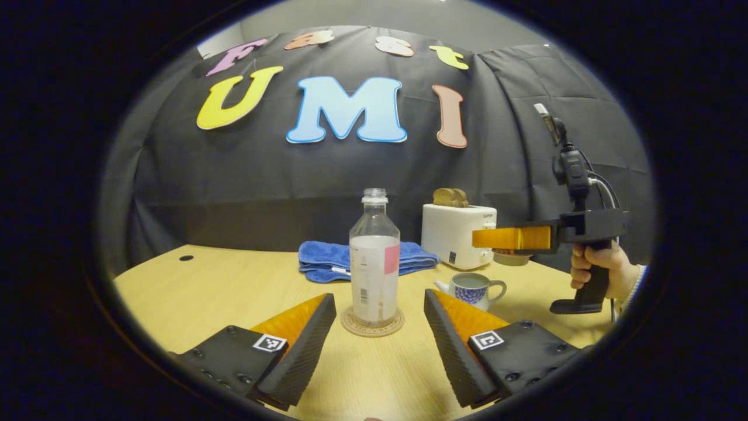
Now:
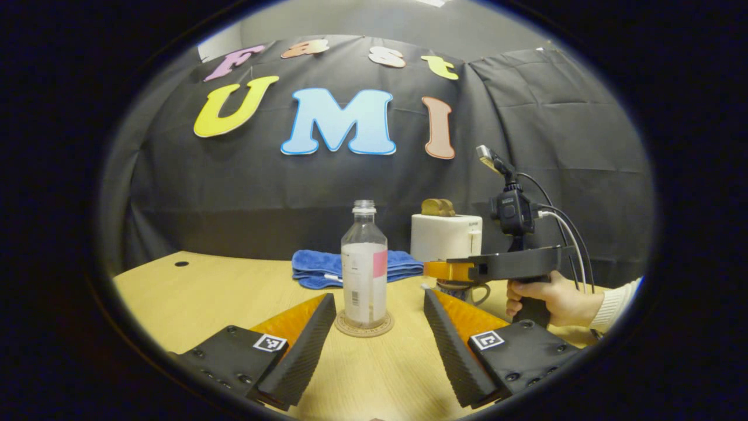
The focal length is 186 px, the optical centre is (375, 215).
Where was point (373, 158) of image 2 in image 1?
[383, 146]
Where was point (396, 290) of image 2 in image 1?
[407, 285]
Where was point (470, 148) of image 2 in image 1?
[482, 138]
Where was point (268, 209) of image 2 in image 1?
[274, 199]
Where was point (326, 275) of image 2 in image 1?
[333, 267]
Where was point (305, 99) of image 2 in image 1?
[311, 87]
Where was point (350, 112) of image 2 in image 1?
[358, 99]
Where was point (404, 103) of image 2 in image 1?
[413, 91]
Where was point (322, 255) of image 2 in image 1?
[329, 247]
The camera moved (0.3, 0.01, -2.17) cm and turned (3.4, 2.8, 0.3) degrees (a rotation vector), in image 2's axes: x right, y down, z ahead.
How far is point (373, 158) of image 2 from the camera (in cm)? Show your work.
Match in image 1: (383, 146)
Lens distortion: too large to triangulate
Estimated depth: about 56.9 cm
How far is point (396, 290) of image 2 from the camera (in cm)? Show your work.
Match in image 1: (407, 285)
Lens distortion: too large to triangulate
Estimated depth: about 37.7 cm
